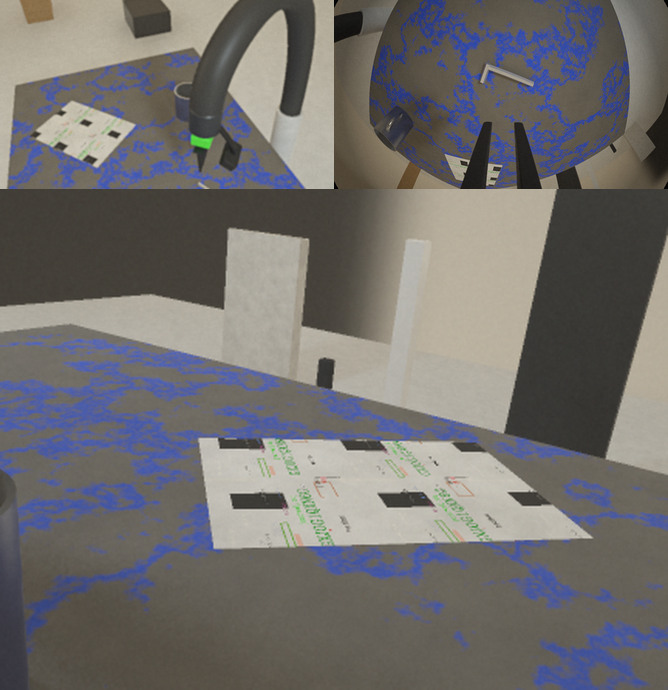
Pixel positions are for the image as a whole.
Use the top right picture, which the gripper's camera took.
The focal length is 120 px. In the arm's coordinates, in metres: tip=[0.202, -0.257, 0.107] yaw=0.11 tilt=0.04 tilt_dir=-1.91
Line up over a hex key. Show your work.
Hex key: pixel (504, 72)
Where the gripper would land: (505, 72)
Error right in the picture ≈ -0.001 m
Error up in the picture ≈ -0.001 m
Picture right, in the arm's axes = (cos(yaw), sin(yaw)) = (cos(0.11), sin(0.11)) = (0.994, 0.110)
Picture up, in the arm's axes = (-sin(yaw), cos(yaw)) = (-0.110, 0.994)
Move = error right × picture right + error up × picture up = -0.001 × (0.994, 0.110) + (-0.001) × (-0.110, 0.994) = (-0.001, -0.001) m
Target = tip + move = (0.202, -0.257) + (-0.001, -0.001) = (0.201, -0.258) m
Length of the move = √((-0.001)² + (-0.001)²) = 0.001 m
Already lined up (within 0.02 m)? 0.001 < 0.02, so yes
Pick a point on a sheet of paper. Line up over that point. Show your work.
Sheet of paper: pixel (462, 166)
Where the gripper would land: (505, 72)
Error right in the picture ≈ -0.158 m
Error up in the picture ≈ -0.372 m
Picture right, in the arm's axes = (cos(yaw), sin(yaw)) = (cos(0.11), sin(0.11)) = (0.994, 0.110)
Picture up, in the arm's axes = (-sin(yaw), cos(yaw)) = (-0.110, 0.994)
Move = error right × picture right + error up × picture up = -0.158 × (0.994, 0.110) + (-0.372) × (-0.110, 0.994) = (-0.116, -0.387) m
Target = tip + move = (0.202, -0.257) + (-0.116, -0.387) = (0.086, -0.644) m
Length of the move = √((-0.116)² + (-0.387)²) = 0.404 m
Already lined up (within 0.02 m)? 0.404 ≥ 0.02, so no
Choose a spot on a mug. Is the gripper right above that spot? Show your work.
Mug: pixel (396, 128)
Where the gripper would land: (505, 72)
Error right in the picture ≈ -0.279 m
Error up in the picture ≈ -0.122 m
Picture right, in the arm's axes = (cos(yaw), sin(yaw)) = (cos(0.11), sin(0.11)) = (0.994, 0.110)
Picture up, in the arm's axes = (-sin(yaw), cos(yaw)) = (-0.110, 0.994)
Move = error right × picture right + error up × picture up = -0.279 × (0.994, 0.110) + (-0.122) × (-0.110, 0.994) = (-0.264, -0.152) m
Target = tip + move = (0.202, -0.257) + (-0.264, -0.152) = (-0.062, -0.409) m
Length of the move = √((-0.264)² + (-0.152)²) = 0.305 m
Lined up (within 0.02 m)? 0.305 ≥ 0.02, so no
